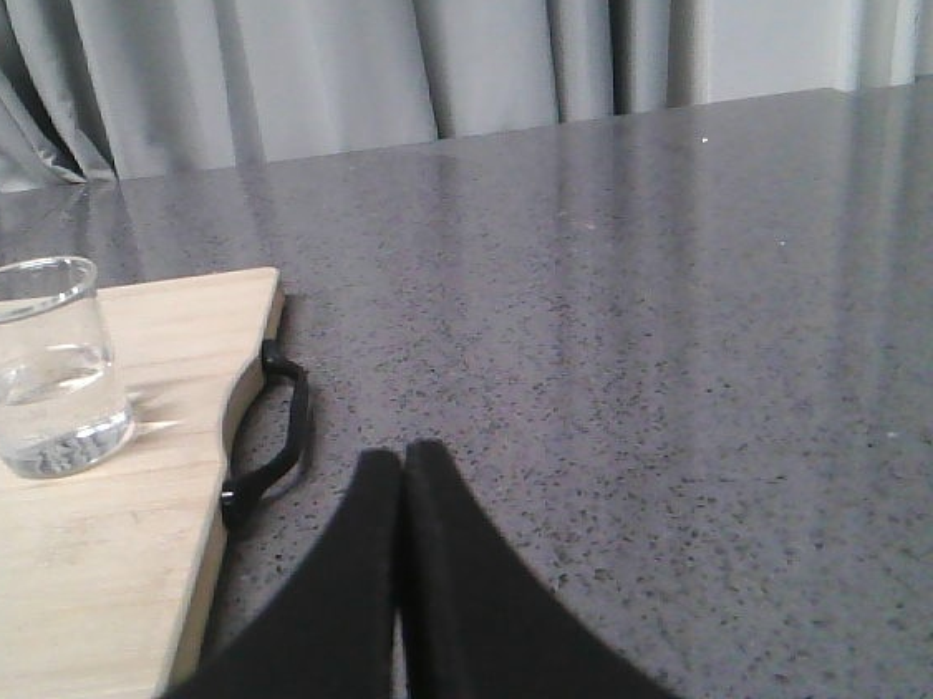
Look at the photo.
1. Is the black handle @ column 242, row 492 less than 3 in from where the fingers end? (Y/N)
N.
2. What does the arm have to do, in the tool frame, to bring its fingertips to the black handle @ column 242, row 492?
Left: 2.0 in; down: 3.2 in; forward: 4.7 in.
